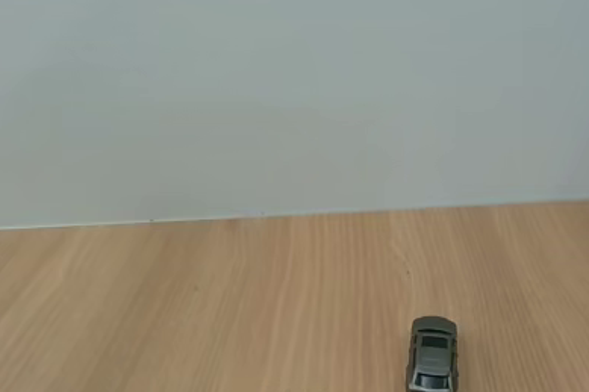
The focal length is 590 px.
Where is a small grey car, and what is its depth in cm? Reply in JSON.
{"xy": [432, 368], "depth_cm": 29.4}
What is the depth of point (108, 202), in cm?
48.5
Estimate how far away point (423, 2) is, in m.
0.406
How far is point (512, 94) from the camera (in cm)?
43.9
